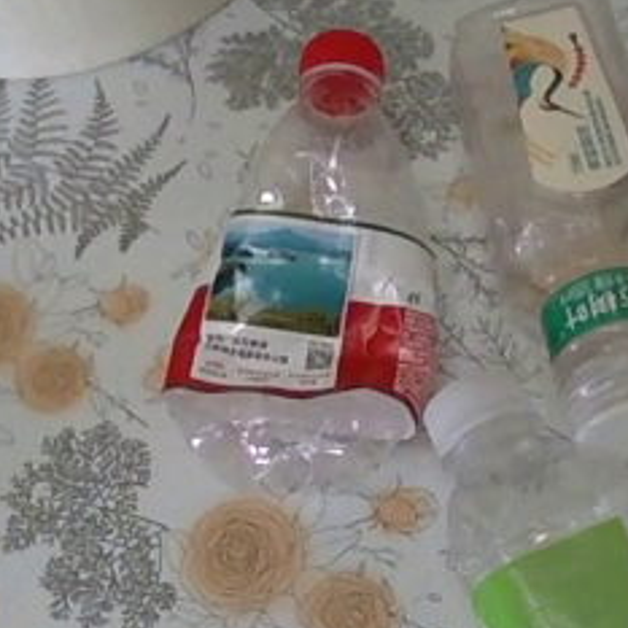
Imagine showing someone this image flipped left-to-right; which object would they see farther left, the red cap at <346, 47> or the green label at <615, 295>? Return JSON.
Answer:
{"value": "the green label"}
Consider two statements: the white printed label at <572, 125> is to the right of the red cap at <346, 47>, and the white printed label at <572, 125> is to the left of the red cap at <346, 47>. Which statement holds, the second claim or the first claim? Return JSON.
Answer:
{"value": "the first claim"}
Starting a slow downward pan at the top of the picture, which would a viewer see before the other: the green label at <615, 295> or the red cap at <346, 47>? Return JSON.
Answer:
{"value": "the red cap"}
